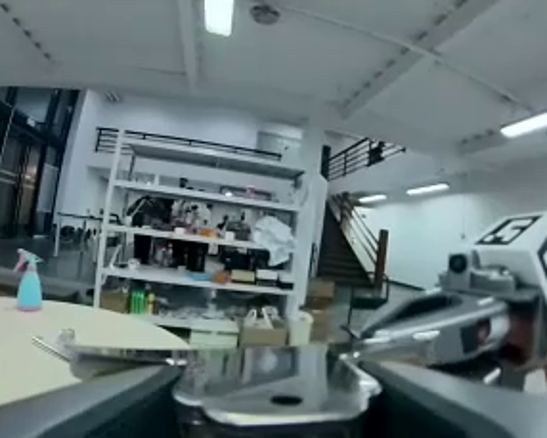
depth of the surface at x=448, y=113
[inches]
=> approx. 127.6 in
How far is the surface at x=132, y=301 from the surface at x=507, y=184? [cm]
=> approx. 578.1 cm
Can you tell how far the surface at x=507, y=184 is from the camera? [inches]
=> approx. 164.8 in
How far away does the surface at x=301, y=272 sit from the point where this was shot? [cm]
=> approx. 326.4 cm
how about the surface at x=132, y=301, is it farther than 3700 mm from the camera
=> no
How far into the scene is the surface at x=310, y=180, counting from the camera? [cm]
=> approx. 321.7 cm
